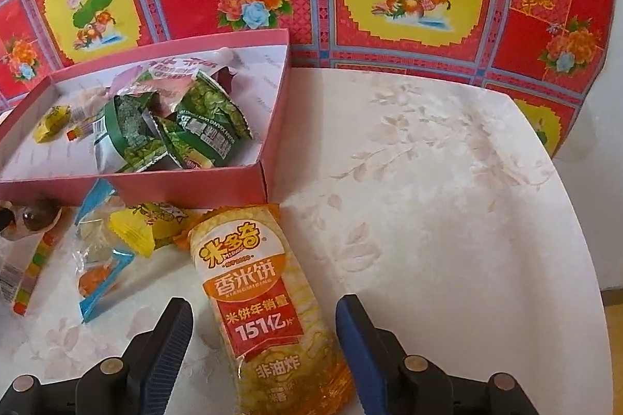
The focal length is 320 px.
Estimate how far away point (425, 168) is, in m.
0.163
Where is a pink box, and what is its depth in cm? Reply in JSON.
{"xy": [48, 179], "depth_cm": 15.6}
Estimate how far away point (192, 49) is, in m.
0.255
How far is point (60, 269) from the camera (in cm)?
15.4
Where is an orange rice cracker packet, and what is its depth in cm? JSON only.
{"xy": [291, 377], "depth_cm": 9.5}
